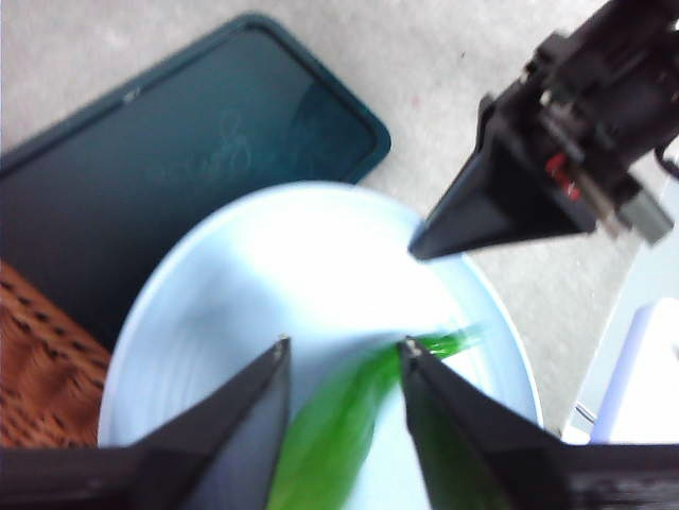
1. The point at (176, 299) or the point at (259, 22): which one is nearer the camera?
point at (176, 299)
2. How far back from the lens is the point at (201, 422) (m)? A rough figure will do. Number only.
0.09
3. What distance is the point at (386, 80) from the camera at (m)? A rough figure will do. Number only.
0.43
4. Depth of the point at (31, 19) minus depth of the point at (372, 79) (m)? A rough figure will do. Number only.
-0.09
